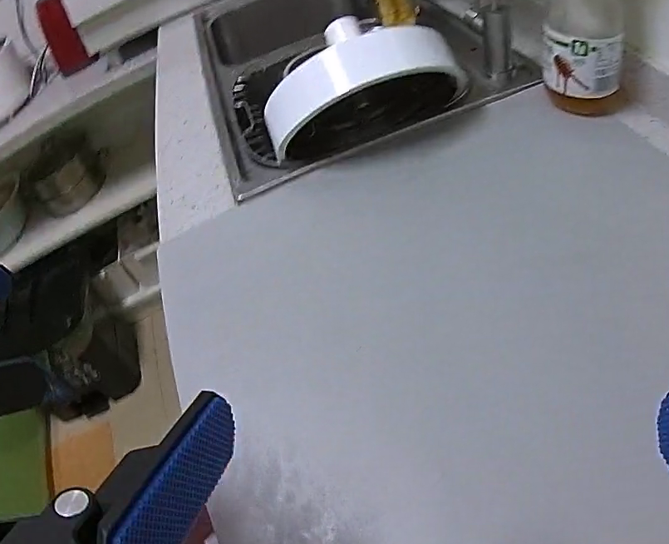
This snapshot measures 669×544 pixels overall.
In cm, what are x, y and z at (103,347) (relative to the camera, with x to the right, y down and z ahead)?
(-65.9, 21.0, 133.0)

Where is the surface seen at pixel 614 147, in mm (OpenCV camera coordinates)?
(276, -125, 446)

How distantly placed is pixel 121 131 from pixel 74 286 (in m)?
0.524

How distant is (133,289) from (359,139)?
1.265 meters

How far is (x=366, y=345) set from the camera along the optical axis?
0.381 metres

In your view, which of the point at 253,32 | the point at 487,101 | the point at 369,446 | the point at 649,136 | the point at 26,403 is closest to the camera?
the point at 26,403

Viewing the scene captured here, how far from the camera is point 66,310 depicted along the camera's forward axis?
4.045ft

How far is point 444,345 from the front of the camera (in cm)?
36.3

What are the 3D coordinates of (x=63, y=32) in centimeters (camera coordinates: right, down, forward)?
(-74.8, -59.8, 110.7)

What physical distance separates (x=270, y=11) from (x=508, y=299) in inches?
37.31

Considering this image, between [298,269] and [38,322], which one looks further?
[38,322]

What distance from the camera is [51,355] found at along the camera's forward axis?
4.067 ft

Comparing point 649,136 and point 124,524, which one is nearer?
point 124,524

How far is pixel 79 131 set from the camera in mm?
1443

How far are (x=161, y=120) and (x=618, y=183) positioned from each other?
0.622 meters

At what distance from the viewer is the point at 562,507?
10.43 inches

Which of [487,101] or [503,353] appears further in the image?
[487,101]

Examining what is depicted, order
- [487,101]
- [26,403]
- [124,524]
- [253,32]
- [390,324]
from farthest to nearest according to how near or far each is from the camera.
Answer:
[253,32] > [487,101] > [390,324] > [26,403] > [124,524]

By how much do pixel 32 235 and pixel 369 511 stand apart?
1.488 m

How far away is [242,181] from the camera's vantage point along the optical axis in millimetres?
548

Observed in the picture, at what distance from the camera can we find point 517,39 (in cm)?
63.3

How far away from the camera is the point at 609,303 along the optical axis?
0.342 meters

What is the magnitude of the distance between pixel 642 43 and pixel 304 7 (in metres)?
0.823
